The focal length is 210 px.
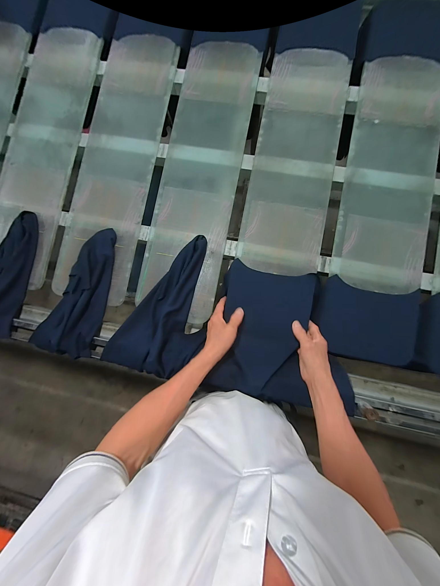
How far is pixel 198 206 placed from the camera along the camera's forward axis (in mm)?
548

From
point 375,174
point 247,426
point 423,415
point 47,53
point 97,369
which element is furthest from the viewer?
point 97,369

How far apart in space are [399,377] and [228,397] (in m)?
1.228

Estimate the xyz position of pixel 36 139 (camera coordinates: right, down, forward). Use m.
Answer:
(-0.520, -0.436, 0.606)

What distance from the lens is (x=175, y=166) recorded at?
0.562 metres

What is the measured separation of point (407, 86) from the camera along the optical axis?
53.0 centimetres

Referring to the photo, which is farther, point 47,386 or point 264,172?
point 47,386

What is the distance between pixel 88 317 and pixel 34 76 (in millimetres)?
741

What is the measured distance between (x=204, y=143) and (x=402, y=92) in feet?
1.661

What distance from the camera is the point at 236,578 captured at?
139mm

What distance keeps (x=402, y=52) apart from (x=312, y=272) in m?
0.620

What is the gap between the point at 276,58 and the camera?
1.852 feet

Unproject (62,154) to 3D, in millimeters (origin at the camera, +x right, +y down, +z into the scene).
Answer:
(-432, -381, 588)

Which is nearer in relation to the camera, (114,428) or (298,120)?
(114,428)

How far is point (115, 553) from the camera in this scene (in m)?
0.157

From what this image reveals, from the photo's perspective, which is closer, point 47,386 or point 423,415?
point 423,415

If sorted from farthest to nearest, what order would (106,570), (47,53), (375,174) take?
(47,53)
(375,174)
(106,570)

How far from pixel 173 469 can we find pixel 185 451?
27 millimetres

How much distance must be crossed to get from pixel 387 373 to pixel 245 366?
113.9 cm

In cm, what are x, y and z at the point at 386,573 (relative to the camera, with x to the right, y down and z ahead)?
(13.2, 22.4, 17.0)

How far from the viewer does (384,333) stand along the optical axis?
1.603 feet

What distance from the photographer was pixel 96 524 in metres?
0.181

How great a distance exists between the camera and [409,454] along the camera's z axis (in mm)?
1130
